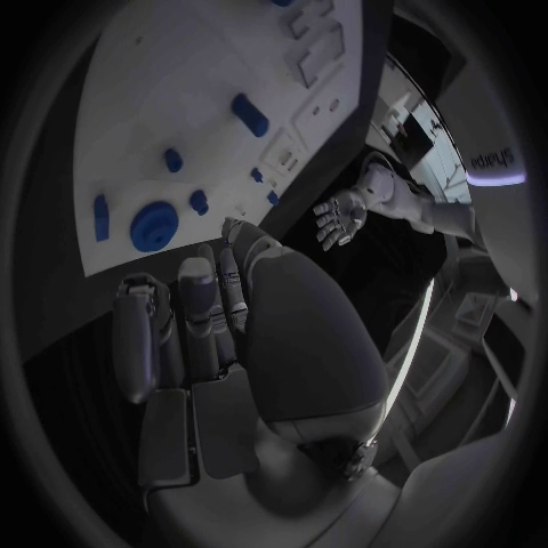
pixel x=151, y=144 range from camera: 83 mm
further back: pixel x=267, y=192 or pixel x=388, y=361: pixel x=388, y=361
distance from camera to pixel x=280, y=105: 153 mm
pixel x=280, y=105 ↔ pixel x=151, y=144 distance: 158 mm
